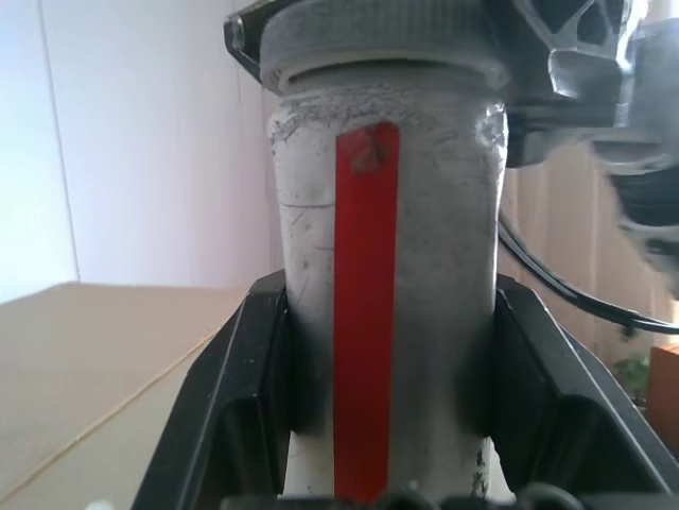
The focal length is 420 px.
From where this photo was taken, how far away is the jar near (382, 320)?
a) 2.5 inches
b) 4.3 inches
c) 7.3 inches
a
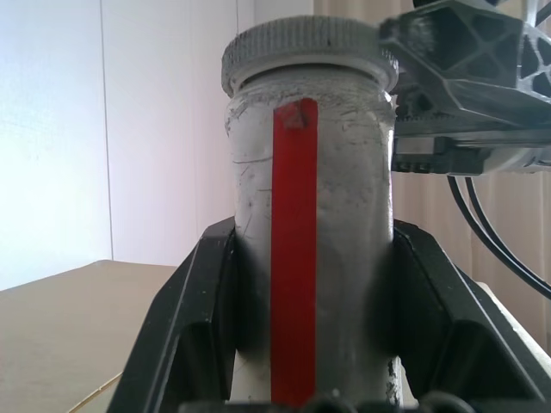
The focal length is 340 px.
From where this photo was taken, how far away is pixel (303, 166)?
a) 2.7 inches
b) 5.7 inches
a
